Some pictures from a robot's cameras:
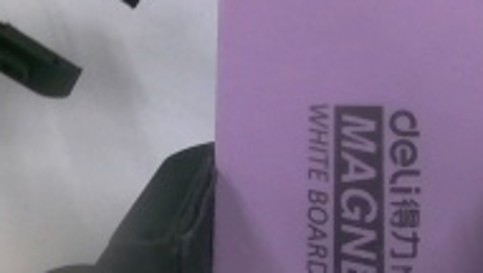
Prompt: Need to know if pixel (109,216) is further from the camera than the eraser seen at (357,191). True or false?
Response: True

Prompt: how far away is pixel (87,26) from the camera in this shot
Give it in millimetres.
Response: 400

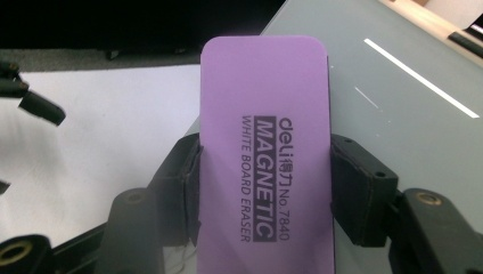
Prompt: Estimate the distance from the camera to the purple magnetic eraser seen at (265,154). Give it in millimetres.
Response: 90

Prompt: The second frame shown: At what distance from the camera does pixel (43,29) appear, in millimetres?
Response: 1177

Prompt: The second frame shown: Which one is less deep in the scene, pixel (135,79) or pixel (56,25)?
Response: pixel (135,79)

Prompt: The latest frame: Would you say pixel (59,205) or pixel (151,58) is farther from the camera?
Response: pixel (151,58)

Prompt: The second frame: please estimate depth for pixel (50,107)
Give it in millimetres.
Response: 258

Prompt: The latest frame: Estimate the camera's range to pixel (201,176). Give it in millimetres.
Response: 91

